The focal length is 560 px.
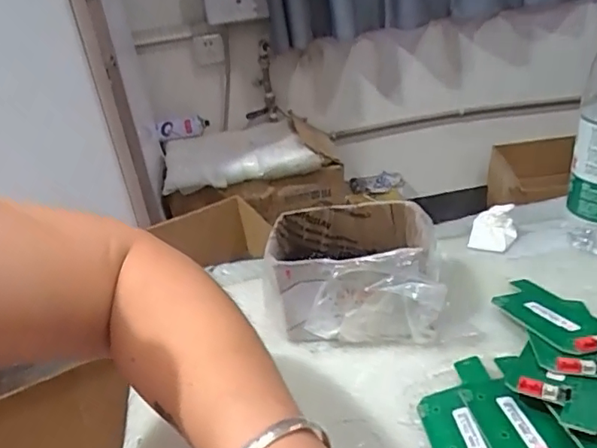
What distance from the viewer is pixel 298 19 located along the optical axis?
1.54m

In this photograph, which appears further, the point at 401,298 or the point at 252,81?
the point at 252,81

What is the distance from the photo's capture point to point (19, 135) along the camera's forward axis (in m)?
1.34

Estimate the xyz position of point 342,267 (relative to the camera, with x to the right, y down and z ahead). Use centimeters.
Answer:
(3.3, 3.3, 41.9)

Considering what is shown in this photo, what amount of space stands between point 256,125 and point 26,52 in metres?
0.72

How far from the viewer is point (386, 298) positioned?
42.0 cm

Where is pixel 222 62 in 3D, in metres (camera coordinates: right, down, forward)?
(-0.225, -0.475, 1.636)

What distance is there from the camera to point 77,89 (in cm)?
123.0

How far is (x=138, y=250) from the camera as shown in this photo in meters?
0.31

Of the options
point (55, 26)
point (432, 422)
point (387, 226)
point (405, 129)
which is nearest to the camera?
point (432, 422)

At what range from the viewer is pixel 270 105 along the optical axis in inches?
69.93

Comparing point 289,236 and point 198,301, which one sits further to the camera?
point 289,236

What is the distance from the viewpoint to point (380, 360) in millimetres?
429

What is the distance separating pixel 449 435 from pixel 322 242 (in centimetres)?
20.6

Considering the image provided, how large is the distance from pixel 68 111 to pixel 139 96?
0.30m

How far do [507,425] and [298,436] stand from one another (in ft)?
0.62

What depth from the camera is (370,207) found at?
48.2 centimetres

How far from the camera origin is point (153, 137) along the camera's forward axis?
1.64 m

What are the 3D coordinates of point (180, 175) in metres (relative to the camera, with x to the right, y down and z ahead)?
(-0.347, -0.142, 1.625)

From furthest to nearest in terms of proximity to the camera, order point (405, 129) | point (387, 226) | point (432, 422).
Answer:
point (405, 129) → point (387, 226) → point (432, 422)

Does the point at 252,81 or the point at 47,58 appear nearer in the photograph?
the point at 47,58

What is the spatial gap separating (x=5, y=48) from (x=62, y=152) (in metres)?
0.26

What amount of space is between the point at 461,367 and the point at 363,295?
87 mm
